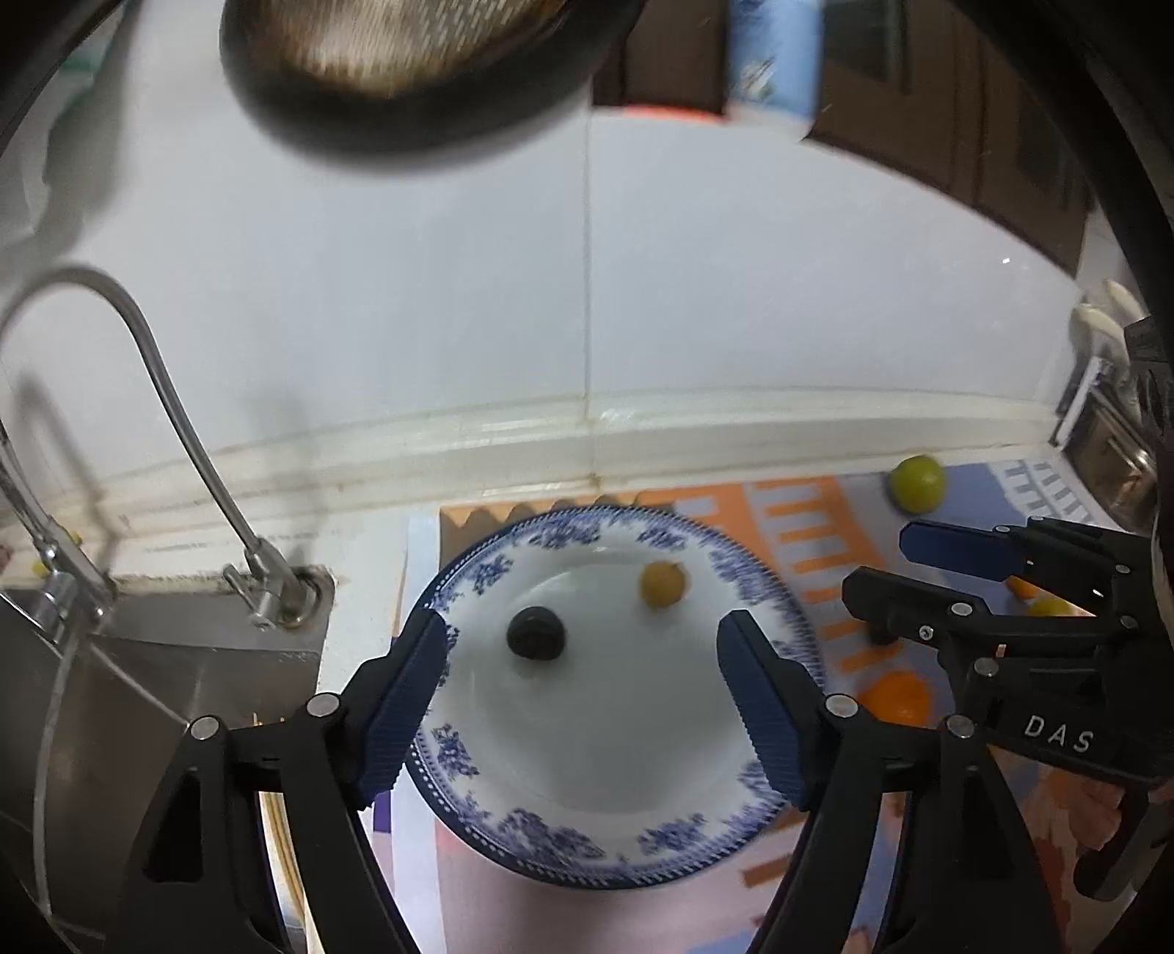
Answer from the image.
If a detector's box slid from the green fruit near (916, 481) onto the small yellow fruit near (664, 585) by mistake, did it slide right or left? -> left
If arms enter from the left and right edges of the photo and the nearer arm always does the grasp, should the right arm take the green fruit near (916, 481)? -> yes
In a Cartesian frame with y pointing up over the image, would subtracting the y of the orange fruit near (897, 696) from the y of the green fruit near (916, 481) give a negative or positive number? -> positive
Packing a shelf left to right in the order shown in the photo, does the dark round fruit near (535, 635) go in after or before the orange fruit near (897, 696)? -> before
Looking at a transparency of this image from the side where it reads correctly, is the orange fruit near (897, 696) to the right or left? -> right
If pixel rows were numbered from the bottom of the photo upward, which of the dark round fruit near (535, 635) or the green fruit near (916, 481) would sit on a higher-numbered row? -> the green fruit
